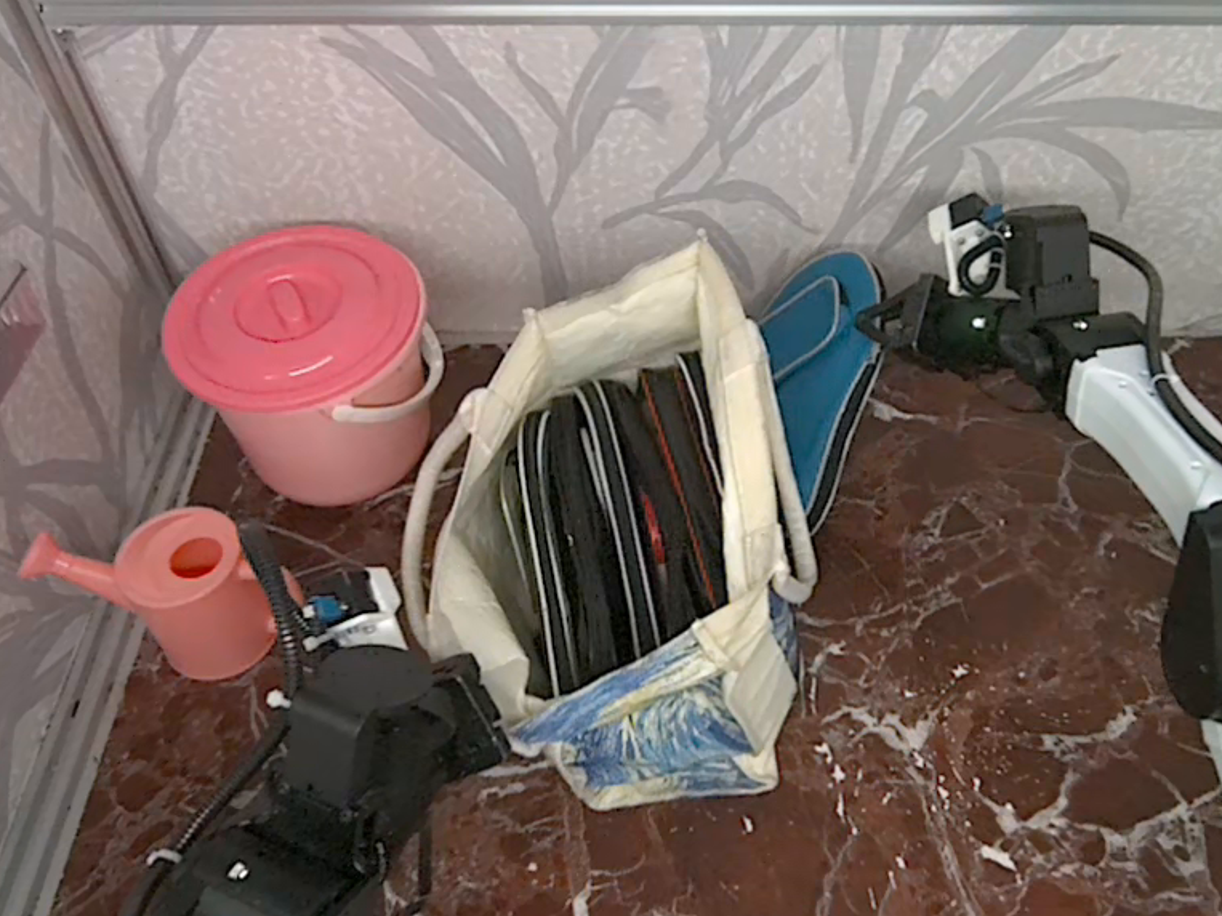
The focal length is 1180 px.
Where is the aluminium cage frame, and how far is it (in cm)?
(172, 370), 96.1 cm
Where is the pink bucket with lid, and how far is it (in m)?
(319, 353), 0.974 m
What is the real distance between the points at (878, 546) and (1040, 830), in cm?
28.2
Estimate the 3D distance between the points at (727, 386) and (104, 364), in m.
0.651
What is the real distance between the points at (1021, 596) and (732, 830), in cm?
33.3
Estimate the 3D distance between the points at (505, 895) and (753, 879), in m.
0.184
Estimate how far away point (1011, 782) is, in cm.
92.9
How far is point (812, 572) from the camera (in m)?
0.930
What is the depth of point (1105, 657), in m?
1.001
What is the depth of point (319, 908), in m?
0.550
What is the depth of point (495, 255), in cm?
118.9
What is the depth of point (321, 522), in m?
1.089
